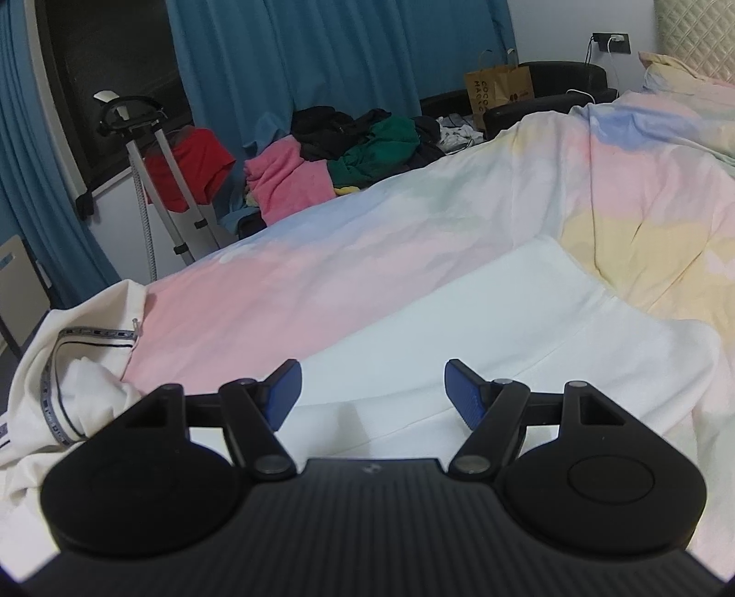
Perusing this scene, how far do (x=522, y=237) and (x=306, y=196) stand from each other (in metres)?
0.867

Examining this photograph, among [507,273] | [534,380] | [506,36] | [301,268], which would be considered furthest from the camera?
[506,36]

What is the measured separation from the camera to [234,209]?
1.285 metres

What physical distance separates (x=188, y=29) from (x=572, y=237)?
1.660m

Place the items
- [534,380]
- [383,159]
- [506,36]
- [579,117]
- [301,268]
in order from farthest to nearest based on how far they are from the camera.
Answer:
1. [506,36]
2. [383,159]
3. [579,117]
4. [301,268]
5. [534,380]

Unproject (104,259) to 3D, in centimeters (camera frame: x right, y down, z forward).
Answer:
(-141.1, -16.2, 139.5)

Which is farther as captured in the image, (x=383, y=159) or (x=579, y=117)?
(x=383, y=159)

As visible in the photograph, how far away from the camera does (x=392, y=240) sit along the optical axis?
0.415 meters

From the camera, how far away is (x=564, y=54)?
45.15 inches

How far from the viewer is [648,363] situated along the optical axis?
0.206 metres

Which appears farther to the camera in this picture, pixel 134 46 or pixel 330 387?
pixel 134 46

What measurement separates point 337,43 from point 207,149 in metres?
0.782

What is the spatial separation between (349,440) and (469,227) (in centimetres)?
28.8

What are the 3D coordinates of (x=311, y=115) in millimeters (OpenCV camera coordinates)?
(-269, -764, 1347)

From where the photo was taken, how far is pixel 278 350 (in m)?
0.324

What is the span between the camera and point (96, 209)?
1277 millimetres

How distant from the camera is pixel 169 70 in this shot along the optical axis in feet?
3.816

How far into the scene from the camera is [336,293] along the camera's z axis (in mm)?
369

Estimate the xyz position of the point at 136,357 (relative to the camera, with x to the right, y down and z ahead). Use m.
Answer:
(-0.307, 0.088, 0.363)

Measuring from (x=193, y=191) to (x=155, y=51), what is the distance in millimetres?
869

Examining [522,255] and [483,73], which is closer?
[522,255]

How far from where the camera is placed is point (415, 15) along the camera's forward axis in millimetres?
1238

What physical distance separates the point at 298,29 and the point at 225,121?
54.3 centimetres
